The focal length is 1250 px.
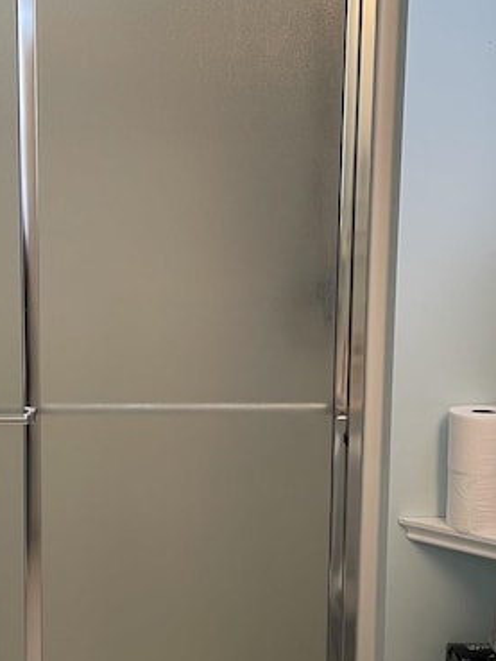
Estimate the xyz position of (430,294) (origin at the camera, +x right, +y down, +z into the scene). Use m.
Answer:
(0.31, -0.06, 2.12)

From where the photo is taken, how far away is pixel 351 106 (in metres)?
2.17

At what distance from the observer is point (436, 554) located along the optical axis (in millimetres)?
2162

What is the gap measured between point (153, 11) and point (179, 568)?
973 mm

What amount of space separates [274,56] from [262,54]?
0.02 meters

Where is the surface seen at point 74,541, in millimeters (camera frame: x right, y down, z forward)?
(-311, 378, 2208)

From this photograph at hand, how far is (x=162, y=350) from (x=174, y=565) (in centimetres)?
39

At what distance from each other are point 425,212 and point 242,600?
2.51 feet

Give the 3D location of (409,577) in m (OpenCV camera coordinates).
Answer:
(0.28, 0.43, 2.16)

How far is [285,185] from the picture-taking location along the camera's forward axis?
219 centimetres

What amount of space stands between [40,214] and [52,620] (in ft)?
2.38

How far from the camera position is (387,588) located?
2.16m

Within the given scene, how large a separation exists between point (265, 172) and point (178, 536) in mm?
663

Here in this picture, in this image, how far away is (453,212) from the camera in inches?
82.8

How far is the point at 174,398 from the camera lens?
7.21 ft

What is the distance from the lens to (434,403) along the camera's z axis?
2156mm

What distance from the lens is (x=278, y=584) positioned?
2.25 m

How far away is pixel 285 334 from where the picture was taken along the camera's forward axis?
2.21 meters
